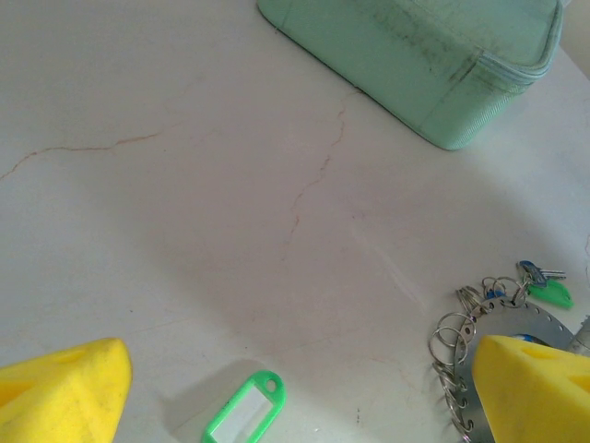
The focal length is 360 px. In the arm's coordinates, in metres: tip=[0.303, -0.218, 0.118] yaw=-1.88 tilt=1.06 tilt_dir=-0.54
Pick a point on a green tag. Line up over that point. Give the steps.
Green tag: at (246, 415)
Where the gripper would land: (227, 399)
Gap right in the image: about 0.010 m
Gap up in the image: about -0.007 m
Image right, in the arm's axes = (cos(yaw), sin(yaw)) = (cos(-1.88), sin(-1.88)) = (-0.304, -0.953)
Image up, in the arm's axes = (-sin(yaw), cos(yaw)) = (0.953, -0.304)
Move = gap right * image right + gap up * image up = 0.010 * (-0.304, -0.953) + (-0.007) * (0.953, -0.304) = (-0.010, -0.007) m
New position = tip + move = (0.303, -0.218) + (-0.010, -0.007) = (0.293, -0.225) m
Length of the move = sqrt((-0.010)^2 + (-0.007)^2) = 0.012 m
Lined up to begin with (within 0.02 m)? 0.012 < 0.02, so yes
